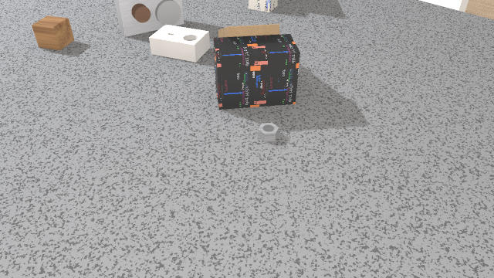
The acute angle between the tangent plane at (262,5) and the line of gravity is 0°.
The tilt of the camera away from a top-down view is 52°.
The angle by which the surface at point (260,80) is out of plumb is 0°.
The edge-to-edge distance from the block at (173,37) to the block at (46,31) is 12.9cm.
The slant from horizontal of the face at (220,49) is 1°.
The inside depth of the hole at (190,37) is 0.7cm.
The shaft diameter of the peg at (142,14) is 2.4cm.
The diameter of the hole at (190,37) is 2.0cm.
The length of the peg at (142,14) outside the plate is 1.5cm.
